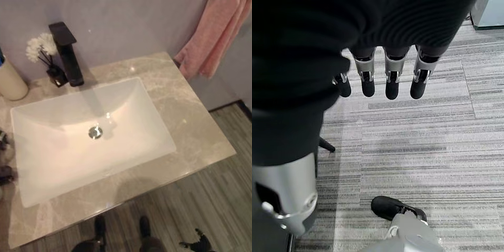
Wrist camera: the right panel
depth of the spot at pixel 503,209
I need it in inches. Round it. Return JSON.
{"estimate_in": 20}
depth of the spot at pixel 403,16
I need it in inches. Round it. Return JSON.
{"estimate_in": 3}
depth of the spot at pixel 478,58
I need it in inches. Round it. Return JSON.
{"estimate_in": 29}
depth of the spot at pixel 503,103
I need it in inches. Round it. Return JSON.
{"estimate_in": 25}
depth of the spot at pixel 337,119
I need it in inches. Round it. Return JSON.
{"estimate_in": 29}
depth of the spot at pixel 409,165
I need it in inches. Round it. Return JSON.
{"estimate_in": 24}
